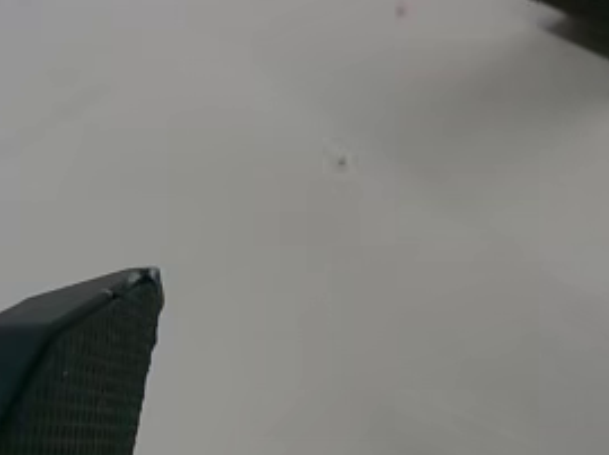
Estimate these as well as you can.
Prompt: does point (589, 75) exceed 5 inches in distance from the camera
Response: Yes

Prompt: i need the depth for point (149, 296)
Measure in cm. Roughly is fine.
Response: 10

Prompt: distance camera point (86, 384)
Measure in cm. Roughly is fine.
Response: 8

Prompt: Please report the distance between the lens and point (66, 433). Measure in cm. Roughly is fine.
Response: 8

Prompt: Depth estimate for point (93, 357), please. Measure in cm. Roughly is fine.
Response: 8

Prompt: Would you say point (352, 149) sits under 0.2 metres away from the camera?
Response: No

